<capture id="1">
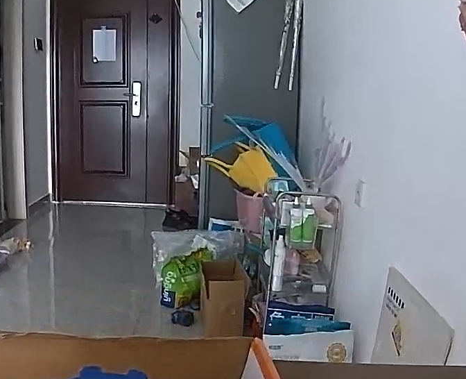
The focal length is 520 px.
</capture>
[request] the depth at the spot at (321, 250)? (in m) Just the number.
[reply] 1.94
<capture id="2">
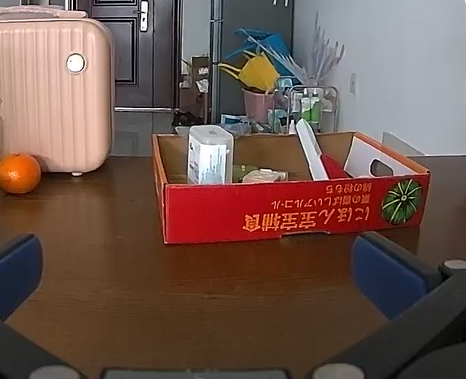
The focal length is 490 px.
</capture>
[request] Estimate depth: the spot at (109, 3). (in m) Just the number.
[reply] 4.62
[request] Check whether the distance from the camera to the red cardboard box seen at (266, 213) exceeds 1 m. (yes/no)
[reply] no
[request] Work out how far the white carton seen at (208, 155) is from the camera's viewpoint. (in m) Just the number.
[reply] 0.56
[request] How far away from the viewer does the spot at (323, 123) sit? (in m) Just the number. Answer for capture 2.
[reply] 2.41
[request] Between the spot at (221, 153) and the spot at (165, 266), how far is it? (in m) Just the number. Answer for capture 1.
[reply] 0.74
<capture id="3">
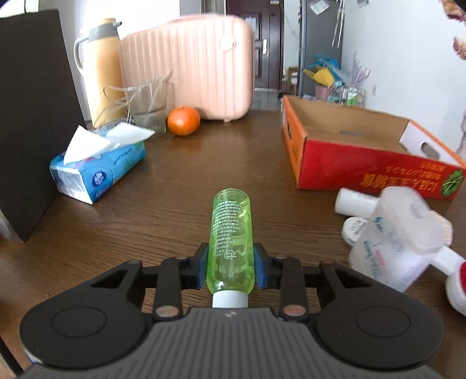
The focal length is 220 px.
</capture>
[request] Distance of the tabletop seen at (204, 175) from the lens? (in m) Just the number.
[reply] 0.30
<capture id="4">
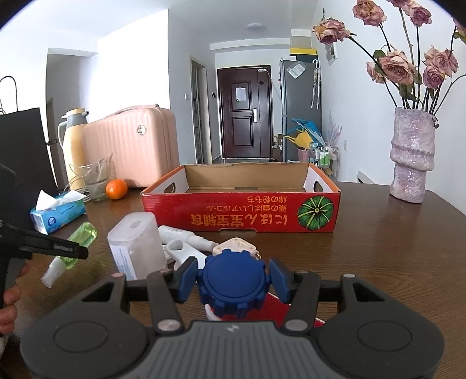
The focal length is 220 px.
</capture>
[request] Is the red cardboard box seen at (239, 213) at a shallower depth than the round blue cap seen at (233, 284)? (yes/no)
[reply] no
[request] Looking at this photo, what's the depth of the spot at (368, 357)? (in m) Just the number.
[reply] 0.04
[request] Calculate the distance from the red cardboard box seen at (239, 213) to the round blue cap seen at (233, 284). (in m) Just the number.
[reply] 0.23
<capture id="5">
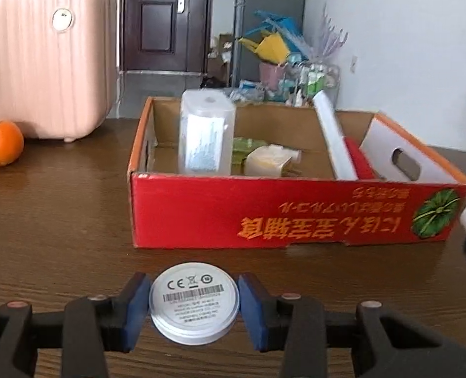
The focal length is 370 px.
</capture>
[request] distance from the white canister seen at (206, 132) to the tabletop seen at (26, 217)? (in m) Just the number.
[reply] 0.20
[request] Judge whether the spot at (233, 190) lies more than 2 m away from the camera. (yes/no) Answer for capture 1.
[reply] yes
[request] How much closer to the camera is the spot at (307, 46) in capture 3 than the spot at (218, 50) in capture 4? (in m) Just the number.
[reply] 1.51
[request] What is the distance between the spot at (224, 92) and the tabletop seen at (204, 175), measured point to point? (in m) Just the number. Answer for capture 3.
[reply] 0.22
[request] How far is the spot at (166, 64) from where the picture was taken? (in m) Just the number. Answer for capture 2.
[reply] 4.91
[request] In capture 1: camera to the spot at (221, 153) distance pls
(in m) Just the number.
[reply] 2.88
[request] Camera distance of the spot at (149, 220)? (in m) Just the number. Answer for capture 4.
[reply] 0.23
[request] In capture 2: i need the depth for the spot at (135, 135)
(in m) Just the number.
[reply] 4.10
